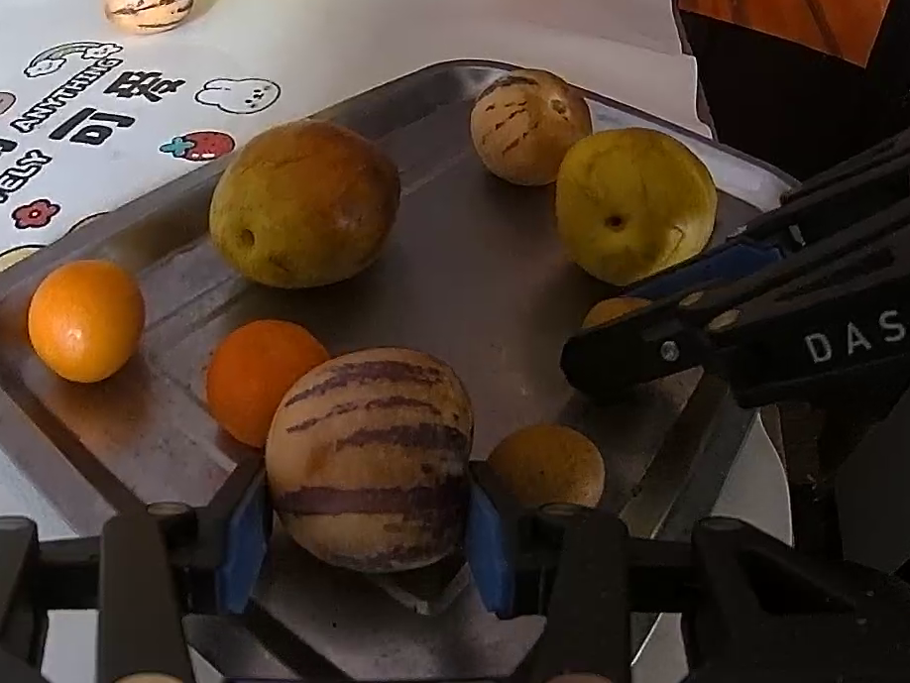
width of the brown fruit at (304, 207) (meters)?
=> 0.052
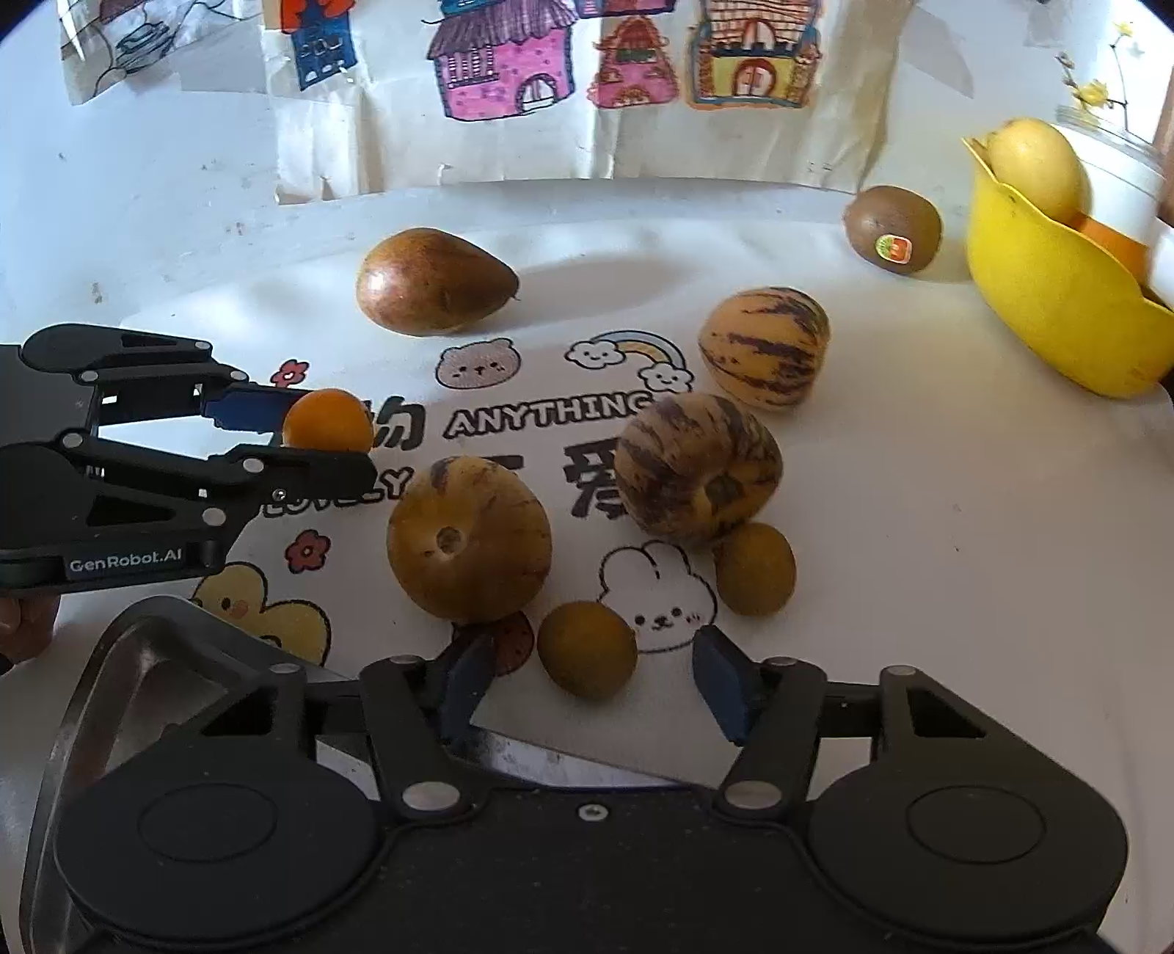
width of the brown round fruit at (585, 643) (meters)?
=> 0.029
